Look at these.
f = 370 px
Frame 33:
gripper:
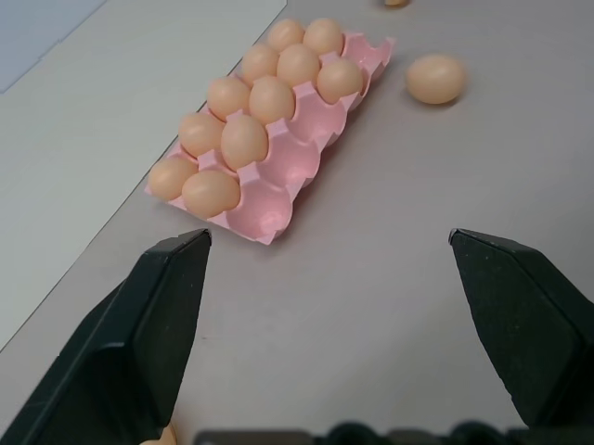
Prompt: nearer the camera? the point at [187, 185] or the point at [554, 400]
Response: The point at [554, 400], by the look of it.

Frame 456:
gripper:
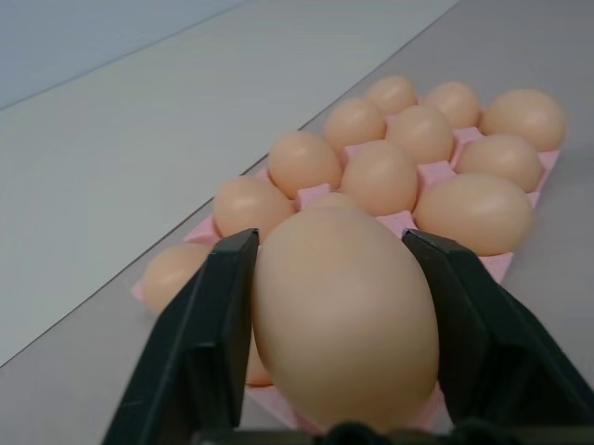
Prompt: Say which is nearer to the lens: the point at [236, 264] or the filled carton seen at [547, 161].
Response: The point at [236, 264] is nearer the lens.

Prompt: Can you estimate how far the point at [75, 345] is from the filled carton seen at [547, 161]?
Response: About 265 mm apart.

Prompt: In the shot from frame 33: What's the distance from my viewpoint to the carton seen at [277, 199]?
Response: Roughly 274 mm from the viewpoint.

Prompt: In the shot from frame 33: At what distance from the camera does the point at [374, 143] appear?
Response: Depth: 307 mm.

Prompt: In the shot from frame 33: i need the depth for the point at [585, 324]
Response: Close to 61 mm.

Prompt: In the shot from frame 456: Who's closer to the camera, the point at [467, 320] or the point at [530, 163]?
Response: The point at [467, 320] is nearer the lens.

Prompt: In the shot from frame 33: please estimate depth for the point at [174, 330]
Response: The point at [174, 330] sits about 74 mm away.

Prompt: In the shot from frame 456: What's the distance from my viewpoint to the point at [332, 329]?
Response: Close to 68 mm.

